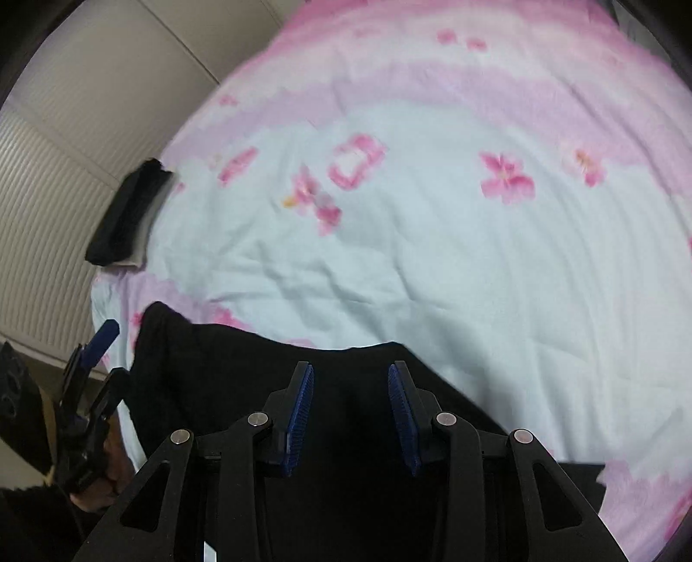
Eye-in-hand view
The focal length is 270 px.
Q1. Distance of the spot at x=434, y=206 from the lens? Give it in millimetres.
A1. roughly 187 millimetres

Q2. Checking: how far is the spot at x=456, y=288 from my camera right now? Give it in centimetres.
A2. roughly 17.2 centimetres

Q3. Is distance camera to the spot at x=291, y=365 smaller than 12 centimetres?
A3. no

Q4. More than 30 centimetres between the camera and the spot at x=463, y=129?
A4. no

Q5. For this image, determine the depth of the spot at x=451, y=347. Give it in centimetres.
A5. roughly 17.1 centimetres

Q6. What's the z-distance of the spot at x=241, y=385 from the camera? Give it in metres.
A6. roughly 0.229 metres

